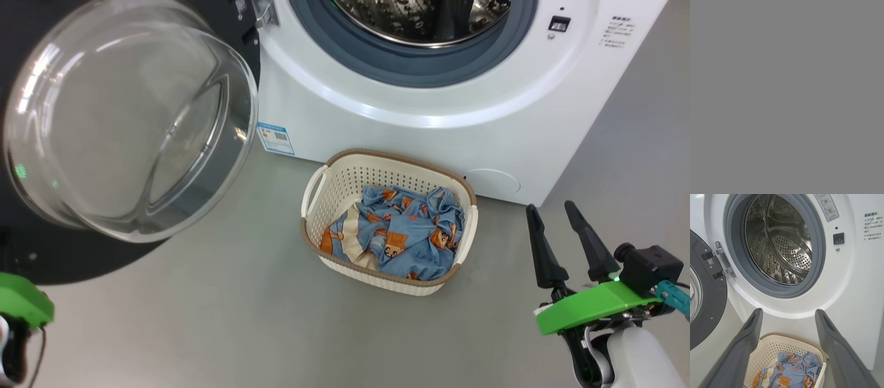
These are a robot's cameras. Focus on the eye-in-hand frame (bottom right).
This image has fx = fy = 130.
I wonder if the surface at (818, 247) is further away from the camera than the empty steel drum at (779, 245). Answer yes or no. No.
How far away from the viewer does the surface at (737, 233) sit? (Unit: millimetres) 435
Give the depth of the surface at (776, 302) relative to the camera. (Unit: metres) 0.498
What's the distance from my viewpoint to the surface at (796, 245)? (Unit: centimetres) 68.0
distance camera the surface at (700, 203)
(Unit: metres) 0.381
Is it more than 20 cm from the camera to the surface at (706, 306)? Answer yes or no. Yes.
